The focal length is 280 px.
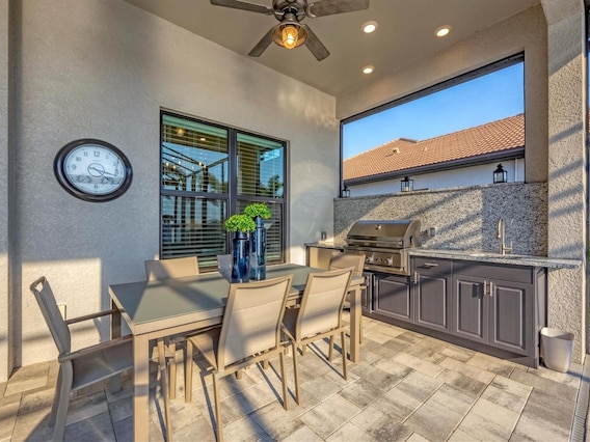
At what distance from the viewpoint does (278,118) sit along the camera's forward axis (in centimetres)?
388

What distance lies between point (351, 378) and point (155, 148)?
278 cm

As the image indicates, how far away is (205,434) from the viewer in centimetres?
154

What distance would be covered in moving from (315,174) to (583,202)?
2.96m

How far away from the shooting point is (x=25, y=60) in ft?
7.23

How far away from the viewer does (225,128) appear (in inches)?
134

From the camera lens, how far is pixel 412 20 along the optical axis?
283cm

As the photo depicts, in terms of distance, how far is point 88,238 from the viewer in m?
2.44

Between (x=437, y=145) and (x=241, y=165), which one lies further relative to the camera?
(x=437, y=145)

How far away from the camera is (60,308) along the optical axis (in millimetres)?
2315

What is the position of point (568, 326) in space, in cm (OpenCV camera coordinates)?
(228, 88, 232)

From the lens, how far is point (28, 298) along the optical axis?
2.25 metres

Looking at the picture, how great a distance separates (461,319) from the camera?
261cm

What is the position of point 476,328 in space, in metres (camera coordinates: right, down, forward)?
(1.65, 0.98, 2.53)

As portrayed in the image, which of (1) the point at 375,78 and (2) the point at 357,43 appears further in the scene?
(1) the point at 375,78

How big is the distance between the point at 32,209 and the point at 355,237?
3221mm

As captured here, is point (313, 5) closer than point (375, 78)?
Yes

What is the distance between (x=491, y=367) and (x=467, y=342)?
35cm

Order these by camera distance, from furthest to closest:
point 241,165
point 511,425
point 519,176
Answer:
point 241,165 > point 519,176 > point 511,425

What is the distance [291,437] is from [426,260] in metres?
2.07

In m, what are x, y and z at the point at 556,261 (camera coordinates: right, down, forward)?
(2.05, 0.32, 2.19)

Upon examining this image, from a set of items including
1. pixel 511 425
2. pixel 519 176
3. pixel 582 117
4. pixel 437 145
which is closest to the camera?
pixel 511 425

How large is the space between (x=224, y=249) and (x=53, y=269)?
5.17ft
